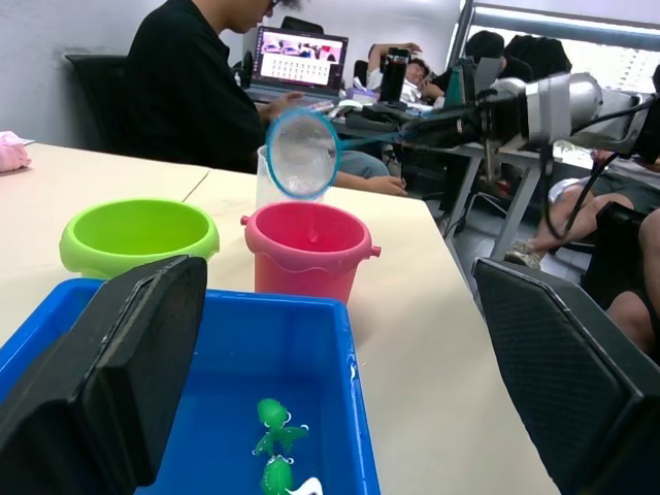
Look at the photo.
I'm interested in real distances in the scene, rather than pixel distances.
Tell me how far it is between the point at (x=305, y=134) and the point at (x=30, y=338).
Answer: 29.6 cm
how far apart the point at (x=550, y=282) and the point at (x=552, y=387)
Answer: 1.9 cm
The point at (x=552, y=387) closer than the point at (x=305, y=134)?
Answer: yes
How far back from the lens is the point at (x=450, y=278)?
Answer: 52.0 cm
From the camera's point of view, how much farther is the point at (x=125, y=260) than the point at (x=550, y=282)?
Answer: 22.1 cm
For the log: distance between the point at (x=125, y=260) and the point at (x=450, y=278)?
Answer: 38.2 cm
